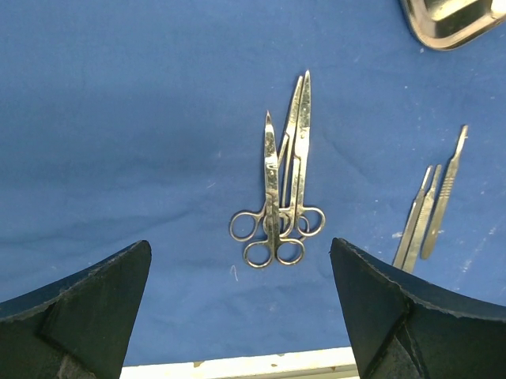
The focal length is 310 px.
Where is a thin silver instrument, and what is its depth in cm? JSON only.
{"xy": [443, 197], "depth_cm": 28.0}
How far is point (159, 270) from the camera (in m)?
0.26
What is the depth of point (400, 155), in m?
0.26
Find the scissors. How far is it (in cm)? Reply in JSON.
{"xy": [273, 242], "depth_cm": 26.7}
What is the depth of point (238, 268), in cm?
27.2
